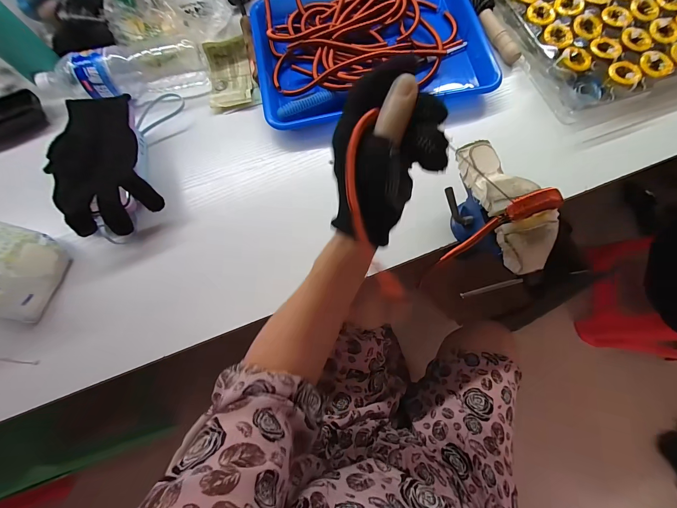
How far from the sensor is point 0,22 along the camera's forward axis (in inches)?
15.67

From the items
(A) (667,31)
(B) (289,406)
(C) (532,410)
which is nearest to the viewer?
(B) (289,406)

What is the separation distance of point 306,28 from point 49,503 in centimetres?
141.1

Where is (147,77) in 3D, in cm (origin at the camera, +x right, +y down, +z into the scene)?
(-30.1, -27.8, 45.8)

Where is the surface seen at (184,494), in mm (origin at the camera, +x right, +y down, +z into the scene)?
(-88, 137, 165)

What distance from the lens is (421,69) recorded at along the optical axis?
437 millimetres

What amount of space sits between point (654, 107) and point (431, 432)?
1.903ft

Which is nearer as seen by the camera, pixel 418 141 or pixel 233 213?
pixel 418 141

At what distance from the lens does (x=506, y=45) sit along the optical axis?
0.428 metres

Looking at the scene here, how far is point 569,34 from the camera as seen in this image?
40.7 centimetres

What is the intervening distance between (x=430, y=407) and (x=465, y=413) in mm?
60

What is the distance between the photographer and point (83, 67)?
401mm

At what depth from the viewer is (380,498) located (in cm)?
24.6

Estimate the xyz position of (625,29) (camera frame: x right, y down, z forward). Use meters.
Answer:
(0.399, -0.313, 0.405)

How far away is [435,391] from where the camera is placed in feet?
1.739

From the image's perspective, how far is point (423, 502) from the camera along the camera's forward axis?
0.272m

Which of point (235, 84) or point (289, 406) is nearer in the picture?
point (289, 406)

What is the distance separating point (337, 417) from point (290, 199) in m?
0.460

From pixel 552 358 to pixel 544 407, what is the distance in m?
0.178

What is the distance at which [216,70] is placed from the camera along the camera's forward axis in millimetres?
461

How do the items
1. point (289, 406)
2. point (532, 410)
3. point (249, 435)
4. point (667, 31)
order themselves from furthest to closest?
1. point (532, 410)
2. point (667, 31)
3. point (289, 406)
4. point (249, 435)

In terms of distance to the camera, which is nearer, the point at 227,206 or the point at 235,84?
the point at 235,84

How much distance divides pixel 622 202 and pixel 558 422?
90.6cm
